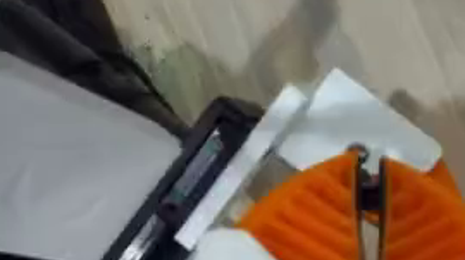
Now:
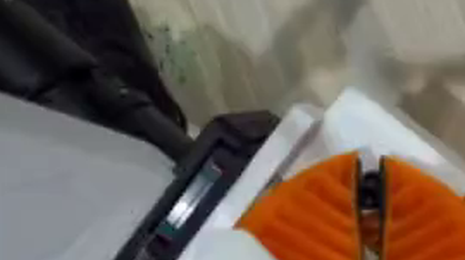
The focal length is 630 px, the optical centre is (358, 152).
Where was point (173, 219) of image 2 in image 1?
[180, 187]
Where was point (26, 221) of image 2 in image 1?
[59, 183]
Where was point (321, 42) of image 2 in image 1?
[295, 57]
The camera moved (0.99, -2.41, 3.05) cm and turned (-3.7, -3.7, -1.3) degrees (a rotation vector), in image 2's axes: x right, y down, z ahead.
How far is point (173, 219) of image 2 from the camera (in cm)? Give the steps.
Same point in image 1: (180, 187)
Lens distortion: small
With the camera's turn undone = (180, 187) rotated by (3.7, 3.7, 1.3) degrees = (223, 143)
Parallax in y = 143 - 219 = -76 px
Pixels from centre = 143 - 152 = -9 px
Depth = (focal length * move down - pixels from centre * move ahead) / parallax = (630 * (-2.41) - (-9) * 3.05) / (-76) = (-1518.3 - (-27.45)) / (-76) = -1490.85 / (-76) = 19.6 cm
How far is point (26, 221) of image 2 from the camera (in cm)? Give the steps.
Same point in image 1: (59, 183)
Lens distortion: small
With the camera's turn undone = (59, 183) rotated by (3.7, 3.7, 1.3) degrees = (107, 136)
Parallax in y = 136 - 221 = -85 px
Pixels from centre = 136 - 152 = -16 px
Depth = (focal length * move down - pixels from centre * move ahead) / parallax = (630 * (-2.41) - (-16) * 3.05) / (-85) = (-1518.3 - (-48.8)) / (-85) = -1469.5 / (-85) = 17.3 cm
